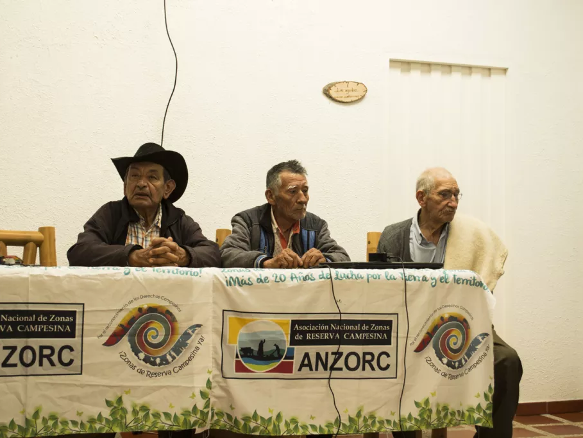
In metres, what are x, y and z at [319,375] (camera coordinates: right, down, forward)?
(0.09, 0.53, 1.89)

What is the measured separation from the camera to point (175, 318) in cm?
186

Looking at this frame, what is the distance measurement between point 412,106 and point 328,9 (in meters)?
0.91

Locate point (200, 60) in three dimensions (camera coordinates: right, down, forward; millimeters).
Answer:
(-602, -1048, 3682)

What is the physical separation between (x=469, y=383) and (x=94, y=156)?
2.62 metres

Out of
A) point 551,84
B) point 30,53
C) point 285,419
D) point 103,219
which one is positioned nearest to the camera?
point 285,419

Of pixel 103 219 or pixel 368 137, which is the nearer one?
pixel 103 219

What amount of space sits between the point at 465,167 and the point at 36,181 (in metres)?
2.94

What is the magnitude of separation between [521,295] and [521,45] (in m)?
1.84

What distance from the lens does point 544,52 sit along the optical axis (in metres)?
4.17

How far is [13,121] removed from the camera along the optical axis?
343 cm

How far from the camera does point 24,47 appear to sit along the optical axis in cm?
346

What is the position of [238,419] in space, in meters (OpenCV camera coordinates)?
(-0.17, 0.66, 1.83)

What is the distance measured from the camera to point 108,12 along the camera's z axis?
11.7 ft

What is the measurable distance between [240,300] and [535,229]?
297 cm

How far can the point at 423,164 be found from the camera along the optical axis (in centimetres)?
405

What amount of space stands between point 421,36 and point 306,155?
121 cm

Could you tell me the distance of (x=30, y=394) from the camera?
1.76 meters

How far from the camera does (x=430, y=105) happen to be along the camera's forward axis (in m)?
4.08

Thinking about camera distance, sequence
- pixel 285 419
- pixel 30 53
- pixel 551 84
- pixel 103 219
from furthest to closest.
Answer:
pixel 551 84 > pixel 30 53 > pixel 103 219 > pixel 285 419

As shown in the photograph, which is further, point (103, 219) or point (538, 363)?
point (538, 363)

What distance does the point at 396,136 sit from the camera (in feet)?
13.2

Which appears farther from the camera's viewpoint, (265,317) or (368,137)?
(368,137)
